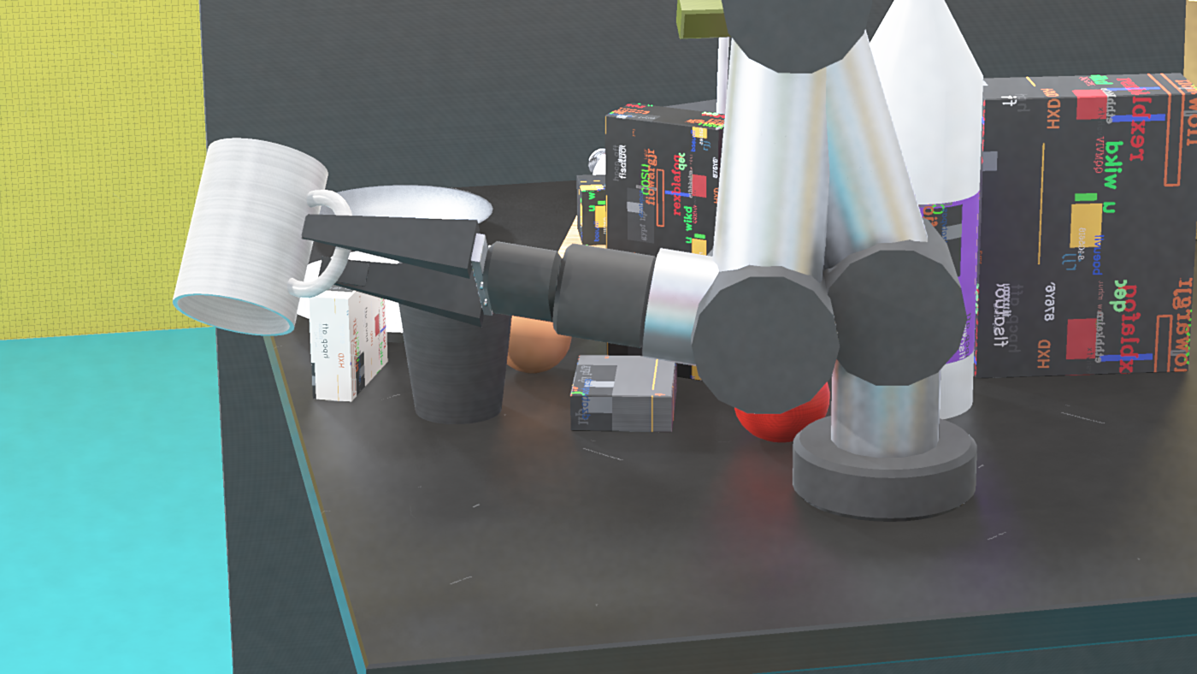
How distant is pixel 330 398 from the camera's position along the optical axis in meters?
2.127

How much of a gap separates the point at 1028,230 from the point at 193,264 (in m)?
0.608

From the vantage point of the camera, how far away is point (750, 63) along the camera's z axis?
183.7cm

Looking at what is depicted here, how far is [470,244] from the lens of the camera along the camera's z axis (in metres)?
1.846

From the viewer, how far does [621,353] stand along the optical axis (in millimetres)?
2187

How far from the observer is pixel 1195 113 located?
2112 mm

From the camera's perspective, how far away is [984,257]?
6.999 ft

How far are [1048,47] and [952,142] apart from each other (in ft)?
2.944

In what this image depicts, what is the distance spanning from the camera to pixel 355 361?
212.7cm

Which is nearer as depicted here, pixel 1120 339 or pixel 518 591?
pixel 518 591

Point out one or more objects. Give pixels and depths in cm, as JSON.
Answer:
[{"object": "box", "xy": [345, 342], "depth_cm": 211.1}]

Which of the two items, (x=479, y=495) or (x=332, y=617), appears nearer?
(x=479, y=495)

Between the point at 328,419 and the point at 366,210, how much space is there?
489mm

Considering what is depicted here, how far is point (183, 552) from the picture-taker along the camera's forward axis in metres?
3.956

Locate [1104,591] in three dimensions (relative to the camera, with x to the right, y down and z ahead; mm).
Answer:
(300, 151, 1798)

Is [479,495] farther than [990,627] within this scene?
Yes

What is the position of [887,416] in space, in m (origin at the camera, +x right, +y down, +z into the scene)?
(0.182, 0.050, 1.906)

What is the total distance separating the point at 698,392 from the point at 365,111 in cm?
74.0
